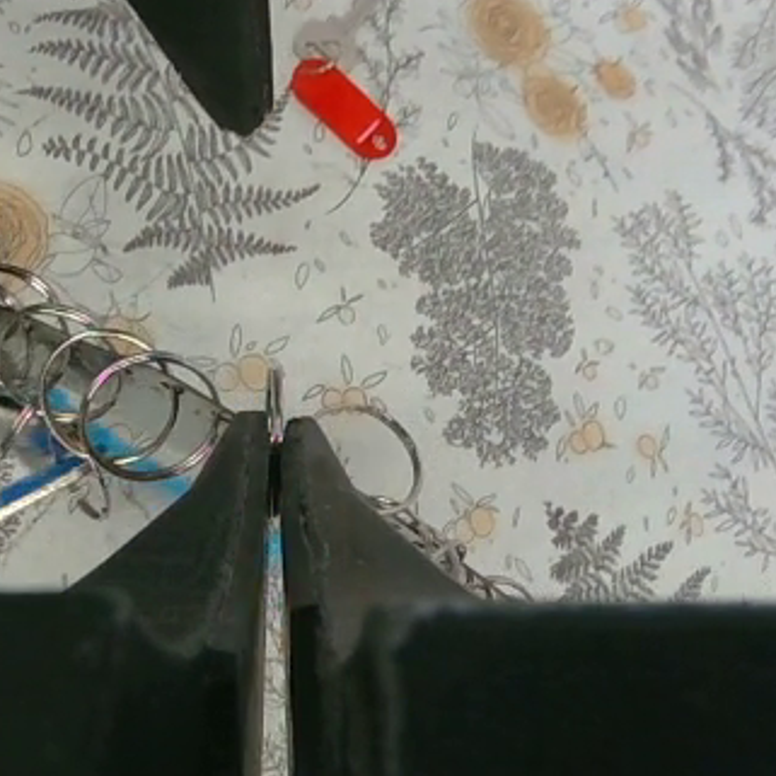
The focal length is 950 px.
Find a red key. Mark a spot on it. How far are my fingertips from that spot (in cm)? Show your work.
Where the fingertips would meet: at (277, 441), depth ~ 14.9 cm
Red key: at (317, 83), depth ~ 35.8 cm
Ahead = object depth - fingertip depth = 35.8 - 14.9 = 20.9 cm
Right of the fingertips ~ 1.4 cm
Down from the fingertips ~ -10.9 cm
Straight-line distance = sqrt(ahead**2 + right**2 + down**2) = sqrt(20.9**2 + 1.4**2 + (-10.9)**2) = 23.6 cm
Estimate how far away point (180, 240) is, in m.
0.325
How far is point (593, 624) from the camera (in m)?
0.034
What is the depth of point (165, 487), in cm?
29.7
